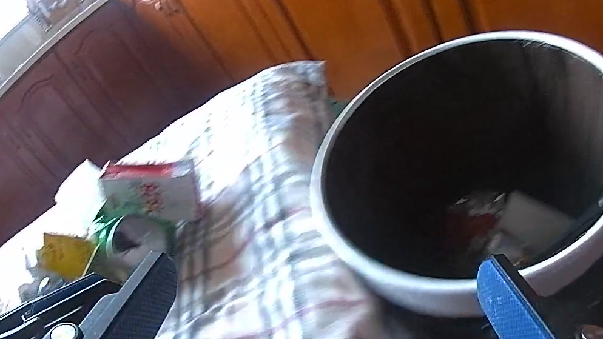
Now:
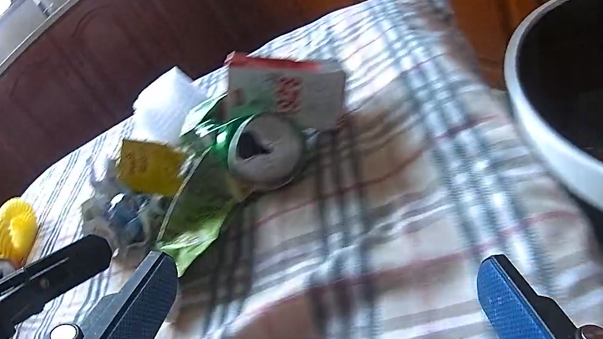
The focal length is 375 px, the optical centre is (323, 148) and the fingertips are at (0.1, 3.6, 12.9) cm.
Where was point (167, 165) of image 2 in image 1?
[80, 253]
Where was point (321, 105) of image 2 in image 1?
[180, 201]
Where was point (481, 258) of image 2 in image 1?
[273, 338]
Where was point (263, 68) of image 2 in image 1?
[130, 176]
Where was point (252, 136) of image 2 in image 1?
[124, 234]
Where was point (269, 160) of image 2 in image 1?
[140, 252]
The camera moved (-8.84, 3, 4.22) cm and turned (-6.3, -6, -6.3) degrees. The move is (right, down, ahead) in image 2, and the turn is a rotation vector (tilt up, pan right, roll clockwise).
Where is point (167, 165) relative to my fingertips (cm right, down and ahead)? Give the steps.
Same point in image 1: (80, 253)
Lens distortion: too large to triangulate
Depth ≈ 29.8 cm
Right of the camera ≈ -13.2 cm
Down from the camera ≈ 1.5 cm
Offset = (right, down, depth) - fingertips = (-13.2, 1.5, 29.8) - (0.1, 3.6, 12.9) = (-13.3, -2.1, 16.9) cm
Between the fingers? no
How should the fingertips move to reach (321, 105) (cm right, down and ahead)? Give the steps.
Same point in image 1: (180, 201)
Lens distortion: too large to triangulate
Depth ≈ 26.2 cm
Right of the camera = (x - centre x) * depth / focal length = (321 - 323) * 26.2 / 375 = -0.1 cm
Down from the camera = (y - centre y) * depth / focal length = (105 - 148) * 26.2 / 375 = -3.0 cm
Offset = (right, down, depth) - fingertips = (-0.1, -3.0, 26.2) - (0.1, 3.6, 12.9) = (-0.2, -6.6, 13.3) cm
Between the fingers? no
